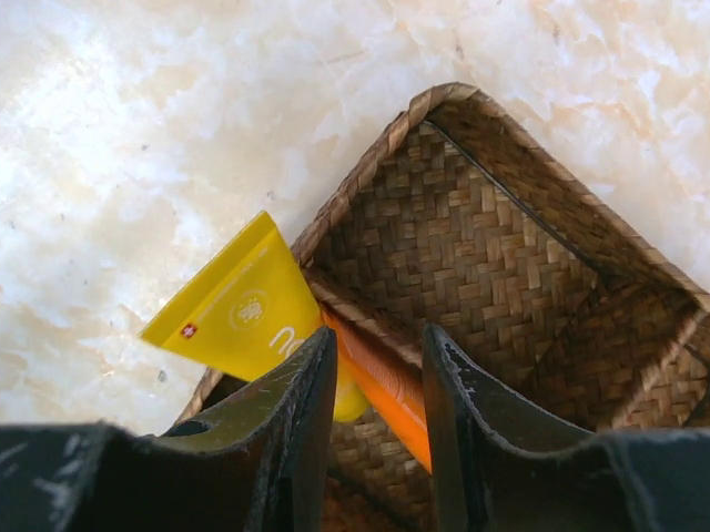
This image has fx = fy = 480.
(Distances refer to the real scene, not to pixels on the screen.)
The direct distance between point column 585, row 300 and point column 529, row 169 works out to 10.8cm.
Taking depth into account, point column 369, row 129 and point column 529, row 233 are 10.5cm apart.
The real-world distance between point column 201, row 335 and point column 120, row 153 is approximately 14.5cm.
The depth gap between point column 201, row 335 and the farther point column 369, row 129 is 11.3cm.
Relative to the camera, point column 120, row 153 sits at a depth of 24.0cm.
